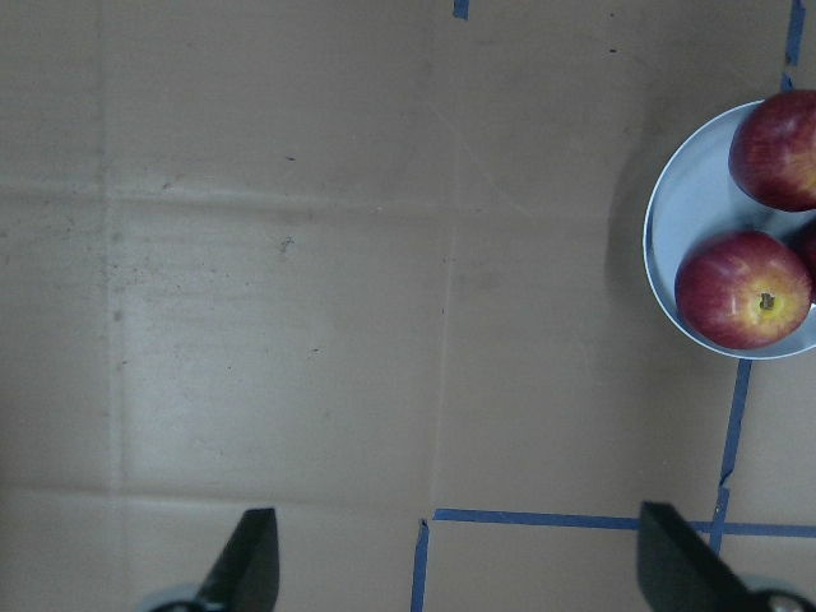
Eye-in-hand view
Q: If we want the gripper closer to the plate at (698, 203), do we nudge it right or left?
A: right
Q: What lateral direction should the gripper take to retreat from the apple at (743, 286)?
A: left
